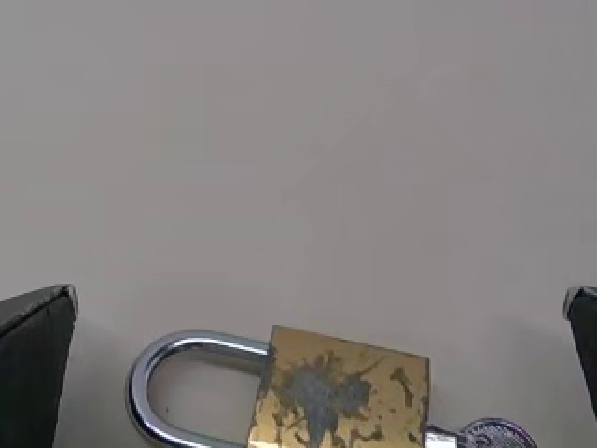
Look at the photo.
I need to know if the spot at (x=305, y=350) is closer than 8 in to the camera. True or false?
true
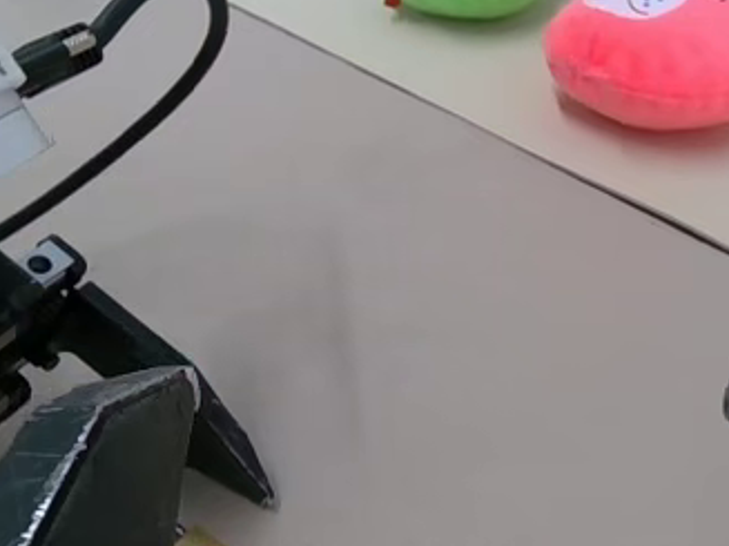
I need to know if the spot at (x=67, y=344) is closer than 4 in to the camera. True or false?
false
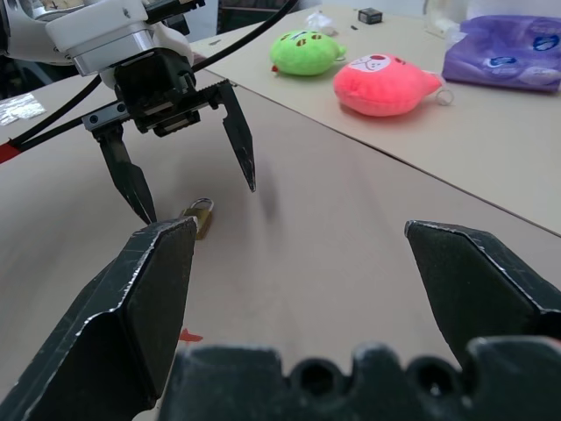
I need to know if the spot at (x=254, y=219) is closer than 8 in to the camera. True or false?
false
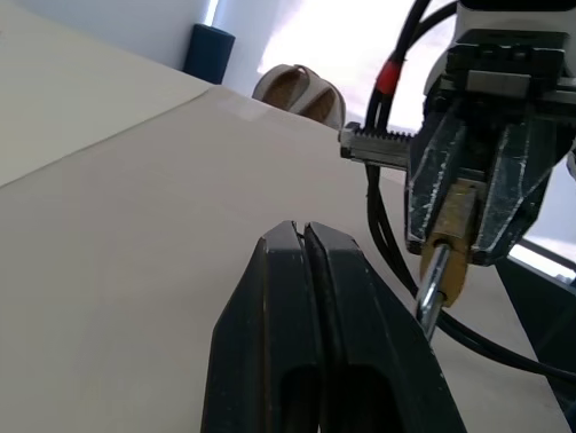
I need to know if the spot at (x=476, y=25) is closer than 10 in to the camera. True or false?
true
